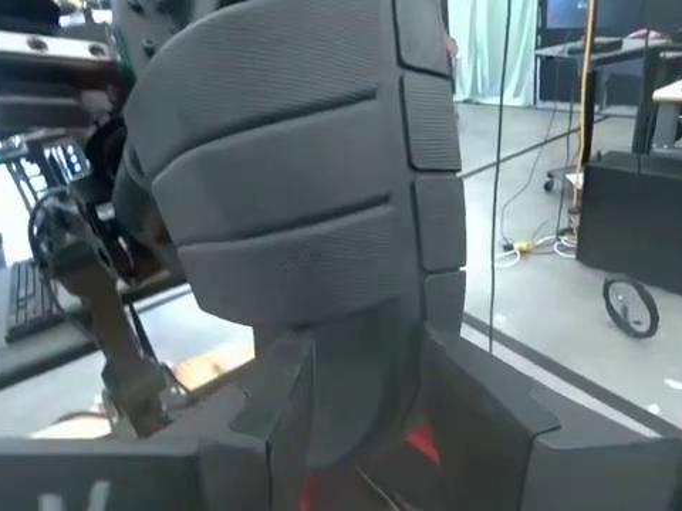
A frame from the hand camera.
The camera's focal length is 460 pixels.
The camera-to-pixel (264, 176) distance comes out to 102 millimetres.
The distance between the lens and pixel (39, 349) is 945 millimetres.
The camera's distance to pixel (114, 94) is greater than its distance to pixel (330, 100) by 86 millimetres.
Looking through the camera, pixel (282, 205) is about 102 millimetres away.
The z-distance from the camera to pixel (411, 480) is 583 millimetres.
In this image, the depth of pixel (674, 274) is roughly 2140 millimetres.
